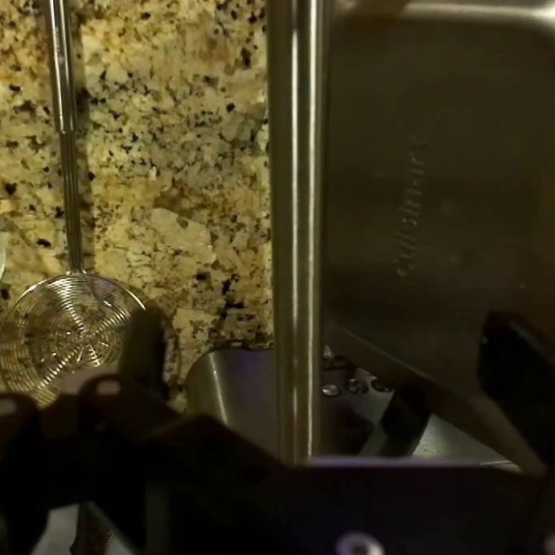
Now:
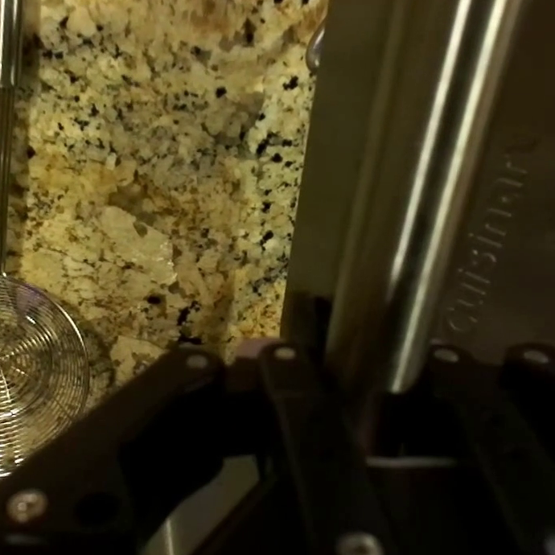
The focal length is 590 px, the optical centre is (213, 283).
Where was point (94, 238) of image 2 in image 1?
[148, 234]
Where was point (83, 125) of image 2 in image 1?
[127, 150]
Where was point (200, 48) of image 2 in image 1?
[209, 76]
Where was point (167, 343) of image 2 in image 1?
[217, 310]
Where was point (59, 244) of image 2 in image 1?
[122, 243]
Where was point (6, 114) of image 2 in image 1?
[70, 151]
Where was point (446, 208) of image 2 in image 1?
[310, 222]
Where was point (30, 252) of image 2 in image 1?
[101, 251]
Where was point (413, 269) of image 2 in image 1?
[301, 253]
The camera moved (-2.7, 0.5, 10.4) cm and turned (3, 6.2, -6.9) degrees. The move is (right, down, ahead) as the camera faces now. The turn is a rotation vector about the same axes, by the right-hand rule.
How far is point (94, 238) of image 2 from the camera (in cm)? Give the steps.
Match in image 1: (148, 234)
Lens distortion: small
Without the rotation = (148, 234) rotated by (-3, -6.2, 6.9) degrees = (87, 253)
Disparity in y = 253 - 238 = 15 px
Pixels from centre = 253 - 283 = -30 px
Depth = (focal length * move down - pixels from centre * move ahead) / disparity = (590 * 0.5 - (-30) * 10.4) / 15 = (295 - (-312)) / 15 = 607 / 15 = 40.5 cm
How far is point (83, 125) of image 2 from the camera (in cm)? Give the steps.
Match in image 1: (127, 150)
Lens distortion: small
Without the rotation = (127, 150) rotated by (-3, -6.2, 6.9) degrees = (77, 166)
Disparity in y = 166 - 125 = 41 px
Pixels from centre = 166 - 283 = -117 px
Depth = (focal length * move down - pixels from centre * move ahead) / disparity = (590 * 0.5 - (-117) * 10.4) / 41 = (295 - (-1216.8)) / 41 = 1511.8 / 41 = 36.9 cm
